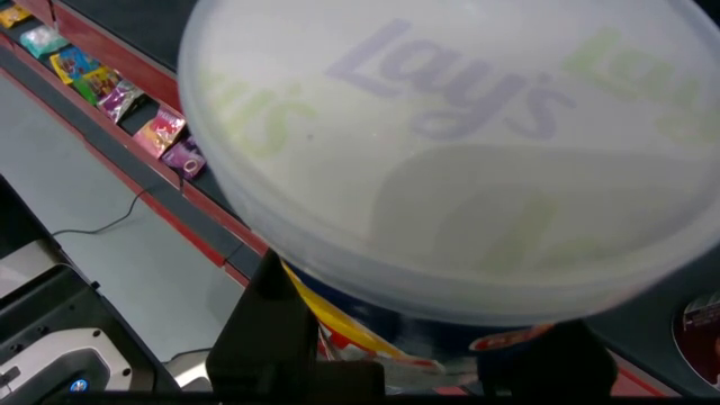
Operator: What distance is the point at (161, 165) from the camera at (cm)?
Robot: The point at (161, 165) sits about 88.6 centimetres away.
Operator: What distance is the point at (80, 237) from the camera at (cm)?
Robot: The point at (80, 237) sits about 134.0 centimetres away.
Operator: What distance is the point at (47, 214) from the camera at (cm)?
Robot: The point at (47, 214) sits about 137.6 centimetres away.
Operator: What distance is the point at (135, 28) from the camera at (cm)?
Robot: The point at (135, 28) sits about 46.6 centimetres away.
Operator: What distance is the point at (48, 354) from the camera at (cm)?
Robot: The point at (48, 354) sits about 38.8 centimetres away.
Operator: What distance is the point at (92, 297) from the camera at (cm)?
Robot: The point at (92, 297) sits about 43.0 centimetres away.
